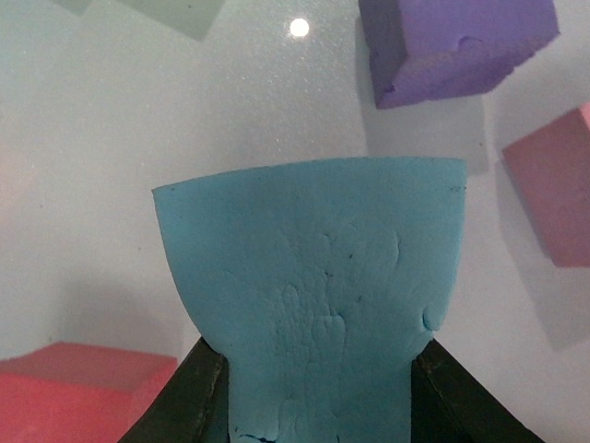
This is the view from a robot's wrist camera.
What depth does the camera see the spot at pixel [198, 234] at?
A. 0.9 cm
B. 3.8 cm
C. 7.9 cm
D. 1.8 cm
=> C
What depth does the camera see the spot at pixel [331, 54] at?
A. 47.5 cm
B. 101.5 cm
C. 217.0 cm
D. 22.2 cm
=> D
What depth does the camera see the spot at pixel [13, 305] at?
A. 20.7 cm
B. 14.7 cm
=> A
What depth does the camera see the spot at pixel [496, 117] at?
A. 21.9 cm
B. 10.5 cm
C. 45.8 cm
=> A
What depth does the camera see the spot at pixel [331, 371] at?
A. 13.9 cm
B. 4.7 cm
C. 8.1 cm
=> C
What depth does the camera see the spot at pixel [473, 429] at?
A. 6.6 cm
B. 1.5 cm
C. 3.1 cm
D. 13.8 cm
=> A
